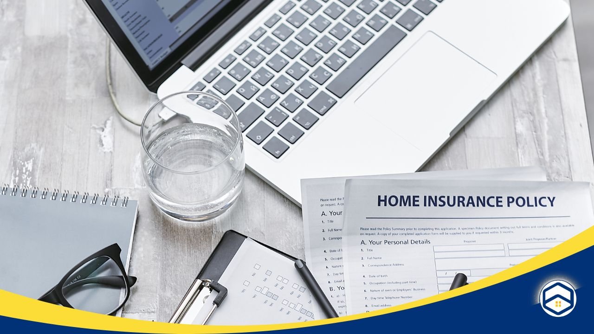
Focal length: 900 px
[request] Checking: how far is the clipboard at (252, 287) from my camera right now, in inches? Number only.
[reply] 29.8
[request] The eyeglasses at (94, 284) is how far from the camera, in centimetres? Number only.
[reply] 75.5
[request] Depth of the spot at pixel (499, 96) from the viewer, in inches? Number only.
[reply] 33.7
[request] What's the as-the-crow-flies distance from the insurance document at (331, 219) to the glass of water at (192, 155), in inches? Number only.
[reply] 5.5
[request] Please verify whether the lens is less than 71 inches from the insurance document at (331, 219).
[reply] yes
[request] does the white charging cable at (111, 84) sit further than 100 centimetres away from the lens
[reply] no
